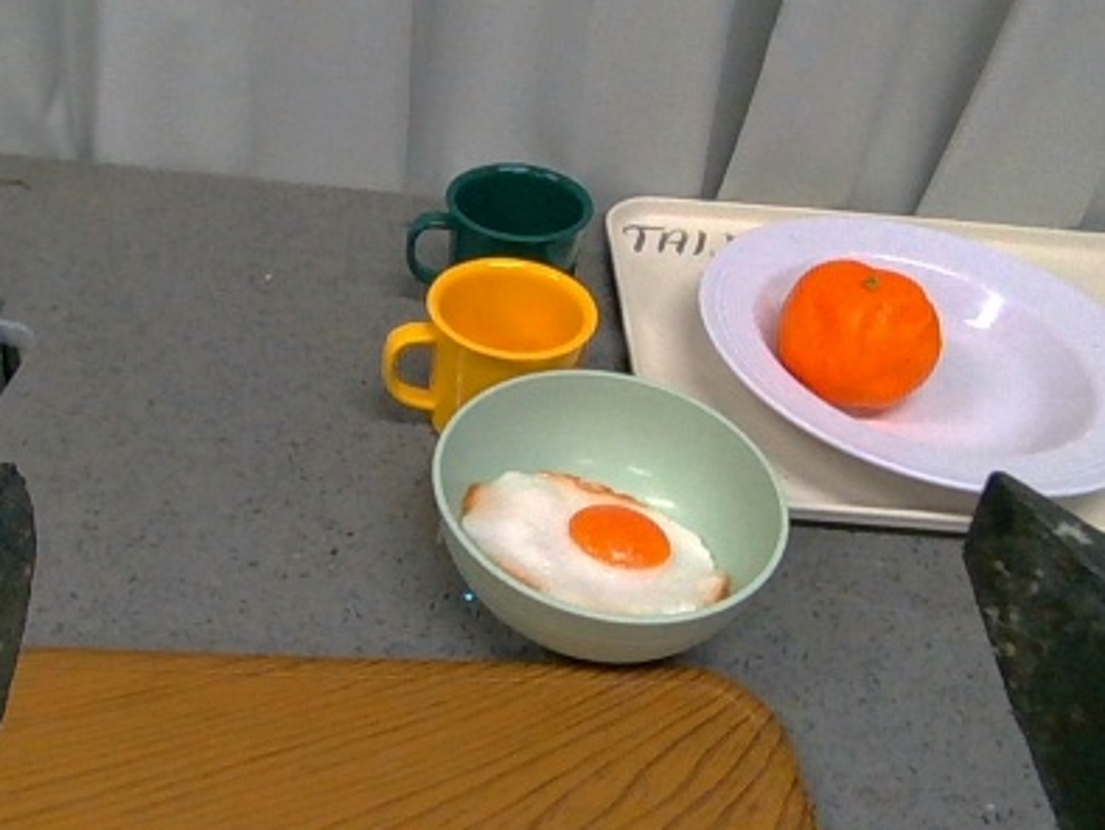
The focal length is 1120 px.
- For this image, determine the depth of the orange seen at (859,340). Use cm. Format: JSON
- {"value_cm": 52.4}
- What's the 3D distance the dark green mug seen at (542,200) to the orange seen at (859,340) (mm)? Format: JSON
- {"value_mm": 175}
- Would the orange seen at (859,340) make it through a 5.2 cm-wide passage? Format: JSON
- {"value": false}
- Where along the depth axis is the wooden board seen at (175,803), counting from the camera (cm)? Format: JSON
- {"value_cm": 35.1}
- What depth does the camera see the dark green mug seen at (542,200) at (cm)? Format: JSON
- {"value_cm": 60.3}
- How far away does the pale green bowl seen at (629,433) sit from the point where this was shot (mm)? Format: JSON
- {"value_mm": 479}
